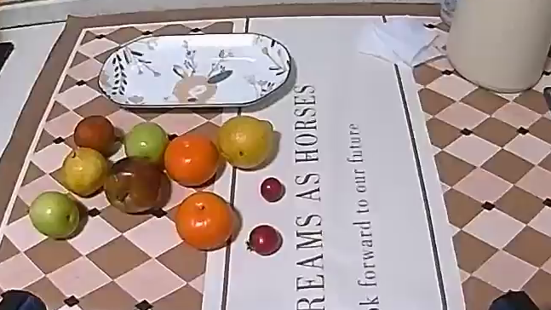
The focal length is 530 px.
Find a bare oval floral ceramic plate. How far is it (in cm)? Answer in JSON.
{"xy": [262, 68], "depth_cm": 76.7}
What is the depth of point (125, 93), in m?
0.747
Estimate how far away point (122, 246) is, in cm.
58.0
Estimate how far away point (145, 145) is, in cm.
62.7
